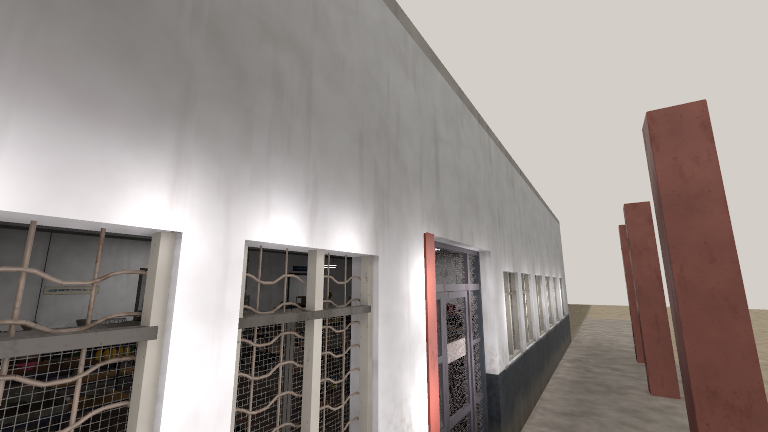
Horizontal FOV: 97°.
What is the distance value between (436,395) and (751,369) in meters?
2.247

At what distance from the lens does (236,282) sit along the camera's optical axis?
124.1 cm

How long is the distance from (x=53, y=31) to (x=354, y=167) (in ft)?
4.187

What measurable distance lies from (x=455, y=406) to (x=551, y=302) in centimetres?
434.1

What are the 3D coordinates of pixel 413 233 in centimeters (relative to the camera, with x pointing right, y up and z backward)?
(21.4, -12.7, -246.8)

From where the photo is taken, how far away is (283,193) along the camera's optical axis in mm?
1473

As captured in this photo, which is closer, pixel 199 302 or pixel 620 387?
pixel 199 302

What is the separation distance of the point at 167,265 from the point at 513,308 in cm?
507.9

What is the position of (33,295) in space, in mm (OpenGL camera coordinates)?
(-7639, -1733, -7418)

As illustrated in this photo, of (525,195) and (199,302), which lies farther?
(525,195)

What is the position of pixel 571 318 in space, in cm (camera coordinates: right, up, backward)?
(1086.5, -593.9, -1972.3)

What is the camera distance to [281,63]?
1.544 metres

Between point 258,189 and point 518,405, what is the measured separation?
4671mm

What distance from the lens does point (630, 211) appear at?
6.459 metres

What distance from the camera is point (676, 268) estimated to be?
2.735 metres

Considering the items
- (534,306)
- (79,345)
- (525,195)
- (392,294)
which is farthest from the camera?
(525,195)

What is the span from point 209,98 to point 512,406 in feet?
15.349

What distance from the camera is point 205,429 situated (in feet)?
3.590

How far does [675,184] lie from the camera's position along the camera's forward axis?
2.824 metres

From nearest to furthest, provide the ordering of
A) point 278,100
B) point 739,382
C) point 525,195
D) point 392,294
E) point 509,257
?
1. point 278,100
2. point 392,294
3. point 739,382
4. point 509,257
5. point 525,195

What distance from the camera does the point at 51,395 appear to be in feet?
11.462

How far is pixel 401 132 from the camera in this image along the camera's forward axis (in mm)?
2475

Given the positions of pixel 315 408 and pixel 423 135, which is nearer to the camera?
pixel 315 408
